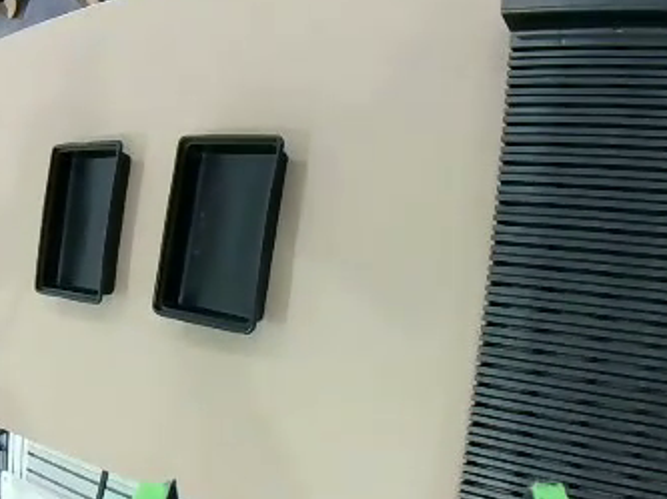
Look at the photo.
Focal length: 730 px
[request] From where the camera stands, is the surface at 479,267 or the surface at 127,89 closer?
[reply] the surface at 479,267
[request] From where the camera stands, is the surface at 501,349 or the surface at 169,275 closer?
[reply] the surface at 501,349
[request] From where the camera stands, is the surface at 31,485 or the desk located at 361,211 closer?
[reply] the desk located at 361,211
